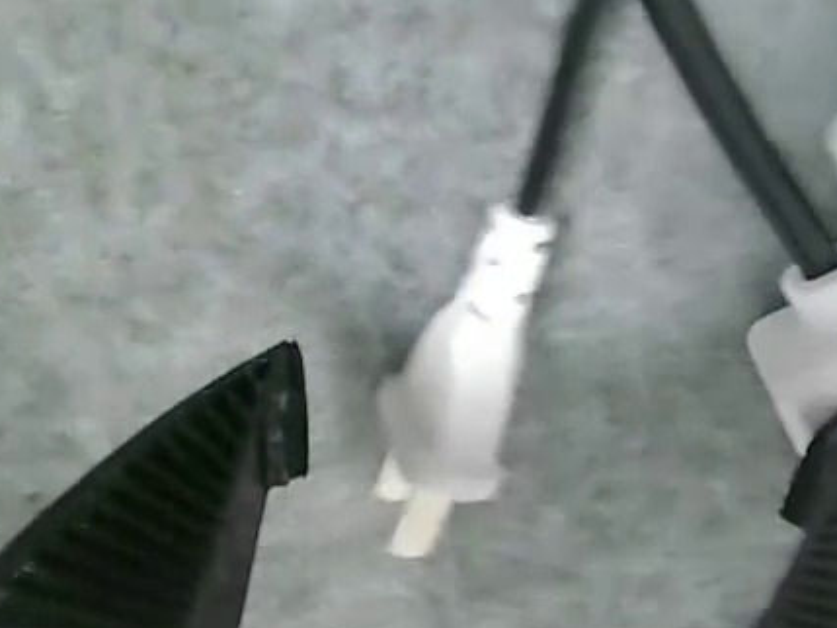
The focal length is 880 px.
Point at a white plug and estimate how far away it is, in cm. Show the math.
Location: (445, 408)
Edges: (402, 370), (513, 394)
Span in the image = √((513 − 402)² + (394 − 370)²) = 114 px
Real span ≈ 1.8 cm
Depth = focal length × real span / span in the image = 880 × 1.8 / 114 = 13.9 cm
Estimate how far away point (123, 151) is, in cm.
12.2
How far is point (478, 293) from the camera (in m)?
0.12
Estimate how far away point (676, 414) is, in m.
0.14
